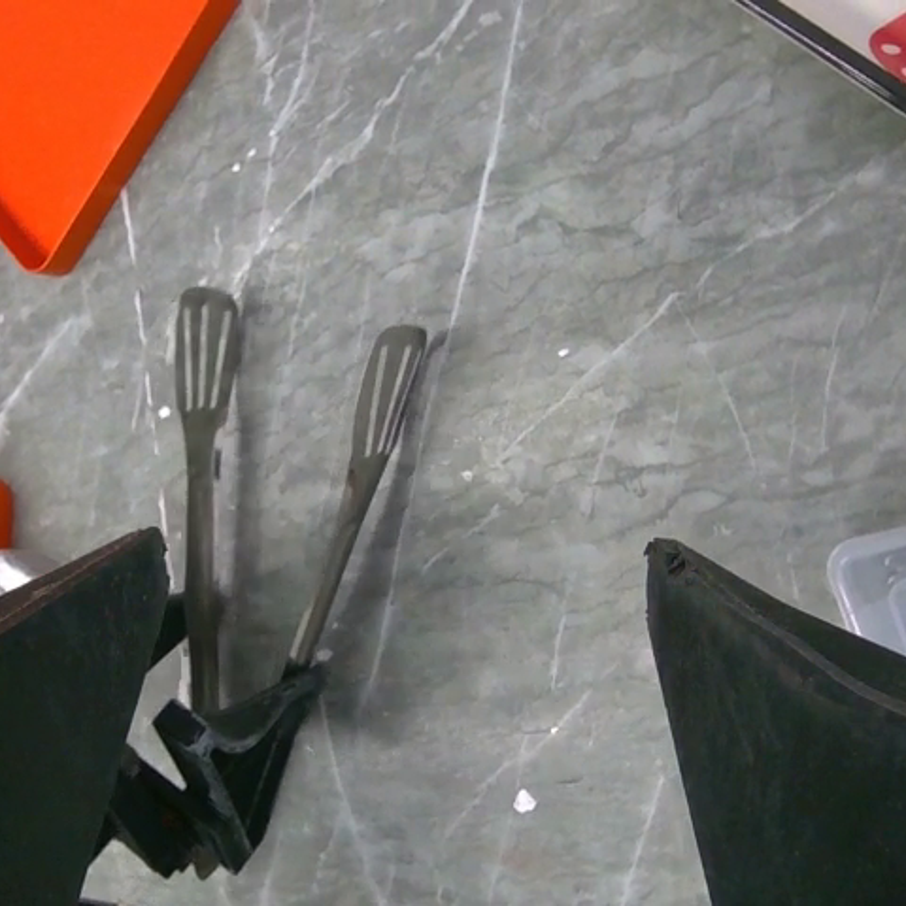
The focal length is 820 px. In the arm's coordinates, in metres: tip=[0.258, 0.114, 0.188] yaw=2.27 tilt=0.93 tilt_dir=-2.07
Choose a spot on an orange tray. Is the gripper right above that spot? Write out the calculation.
Orange tray: pixel (19, 95)
Where the gripper would land: (627, 486)
Offset right in the image ≈ -0.320 m
Offset up in the image ≈ 0.202 m
Image right, in the arm's axes = (cos(yaw), sin(yaw)) = (cos(2.27), sin(2.27)) = (-0.644, 0.765)
Image up, in the arm's axes = (-sin(yaw), cos(yaw)) = (-0.765, -0.644)
Move = offset right · image right + offset up · image up = -0.320 · (-0.644, 0.765) + 0.202 · (-0.765, -0.644) = (0.052, -0.375) m
Goal = tip + move = (0.258, 0.114) + (0.052, -0.375) = (0.310, -0.261) m
Length of the move = √(0.052² + (-0.375)²) = 0.379 m
Lined up (within 0.02 m)? 0.379 ≥ 0.02, so no
